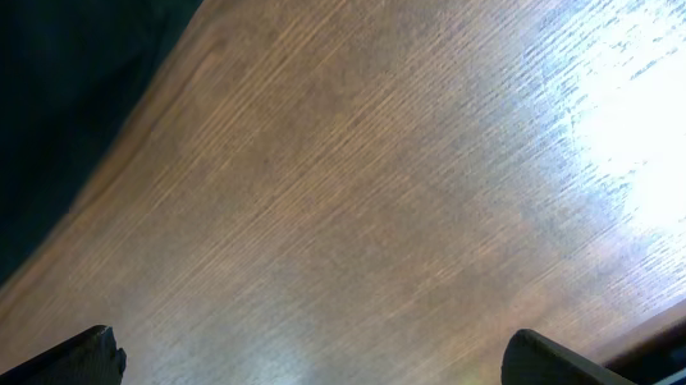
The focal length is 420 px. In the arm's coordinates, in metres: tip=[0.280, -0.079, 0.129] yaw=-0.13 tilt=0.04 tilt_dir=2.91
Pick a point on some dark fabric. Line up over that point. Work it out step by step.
Dark fabric: at (40, 44)
Going straight down, the gripper lands at: (324, 154)
Offset right in the picture ≈ -0.139 m
Offset up in the picture ≈ 0.056 m
Picture right, in the arm's axes = (cos(yaw), sin(yaw)) = (cos(-0.13), sin(-0.13)) = (0.992, -0.130)
Picture up, in the arm's axes = (-sin(yaw), cos(yaw)) = (0.130, 0.992)
Move = offset right × picture right + offset up × picture up = -0.139 × (0.992, -0.130) + 0.056 × (0.130, 0.992) = (-0.131, 0.074) m
Target = tip + move = (0.280, -0.079) + (-0.131, 0.074) = (0.149, -0.005) m
Length of the move = √((-0.131)² + 0.074²) = 0.150 m
Already lined up (within 0.02 m)? 0.150 ≥ 0.02, so no
